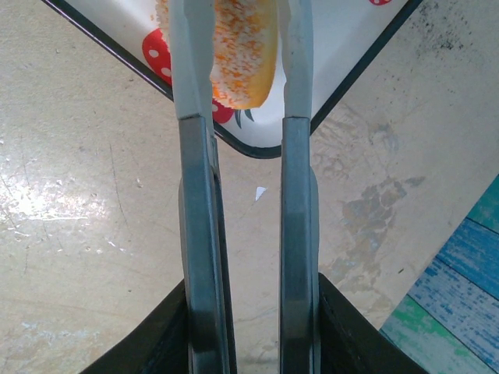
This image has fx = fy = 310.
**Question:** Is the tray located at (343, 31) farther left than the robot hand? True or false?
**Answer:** false

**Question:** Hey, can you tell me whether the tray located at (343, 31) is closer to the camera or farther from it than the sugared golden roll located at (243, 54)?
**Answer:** farther

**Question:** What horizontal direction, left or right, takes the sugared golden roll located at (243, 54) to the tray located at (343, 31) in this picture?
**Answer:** right

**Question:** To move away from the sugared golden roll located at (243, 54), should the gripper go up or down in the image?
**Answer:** down

